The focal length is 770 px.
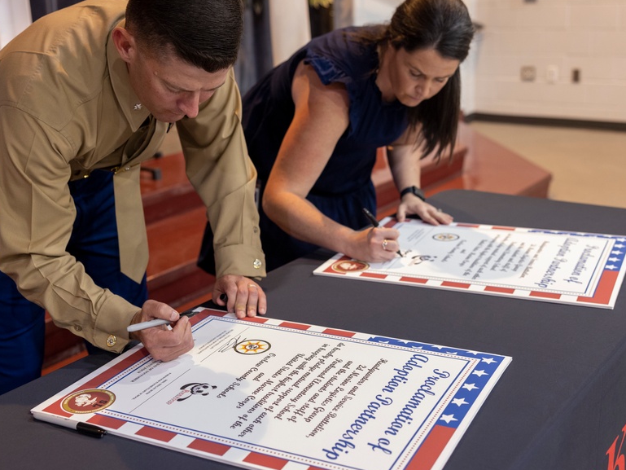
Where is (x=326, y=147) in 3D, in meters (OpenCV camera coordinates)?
(0.03, -0.18, 1.62)

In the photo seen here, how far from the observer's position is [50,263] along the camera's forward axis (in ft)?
3.68

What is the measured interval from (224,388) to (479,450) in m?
0.34

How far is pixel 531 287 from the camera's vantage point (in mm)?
1364

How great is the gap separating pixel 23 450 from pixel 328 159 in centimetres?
96

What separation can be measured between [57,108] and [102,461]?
1.71 ft

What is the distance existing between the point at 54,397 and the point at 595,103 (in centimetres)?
623

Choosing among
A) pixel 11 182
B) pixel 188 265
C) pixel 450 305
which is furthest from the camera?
pixel 188 265

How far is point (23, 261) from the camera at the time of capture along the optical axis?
3.68ft

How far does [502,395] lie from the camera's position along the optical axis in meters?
0.99

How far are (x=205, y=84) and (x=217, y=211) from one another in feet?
1.43

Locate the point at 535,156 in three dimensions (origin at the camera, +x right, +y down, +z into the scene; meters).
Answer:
(1.63, -0.57, 5.70)

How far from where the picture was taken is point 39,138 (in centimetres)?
110

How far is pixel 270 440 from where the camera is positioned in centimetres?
90

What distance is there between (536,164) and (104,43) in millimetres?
4262

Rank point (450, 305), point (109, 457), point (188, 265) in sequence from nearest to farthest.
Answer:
point (109, 457) → point (450, 305) → point (188, 265)

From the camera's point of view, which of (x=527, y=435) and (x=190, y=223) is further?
(x=190, y=223)

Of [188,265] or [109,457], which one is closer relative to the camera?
[109,457]

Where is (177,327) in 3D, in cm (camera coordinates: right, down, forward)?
(-19, 13, 110)

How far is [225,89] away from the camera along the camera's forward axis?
142 cm

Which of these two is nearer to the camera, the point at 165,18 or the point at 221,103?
the point at 165,18

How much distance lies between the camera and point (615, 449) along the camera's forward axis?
1.22 metres

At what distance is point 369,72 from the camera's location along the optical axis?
1.69m
